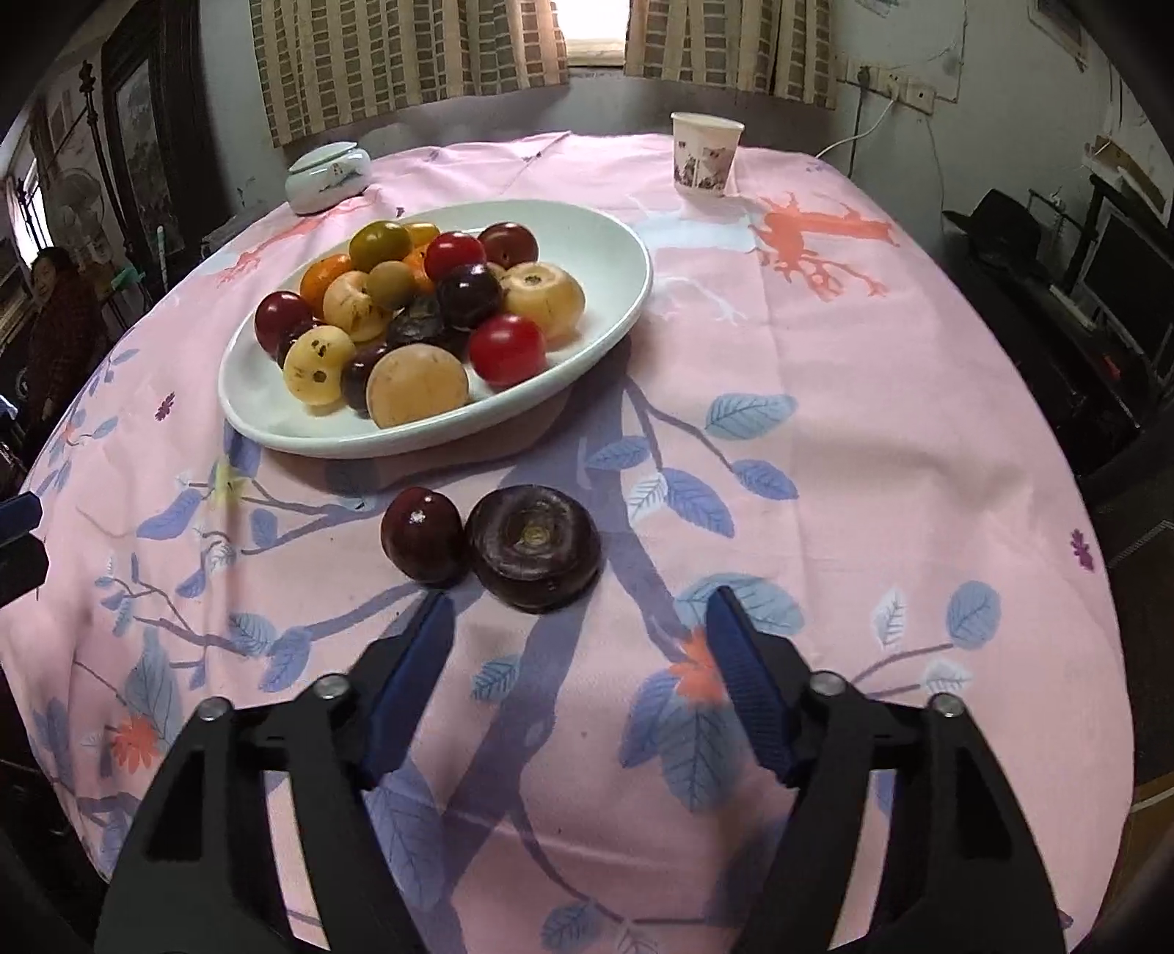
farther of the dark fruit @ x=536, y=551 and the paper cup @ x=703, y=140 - the paper cup
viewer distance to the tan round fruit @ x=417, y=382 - 0.158 m
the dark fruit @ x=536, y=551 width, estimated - 0.041 m
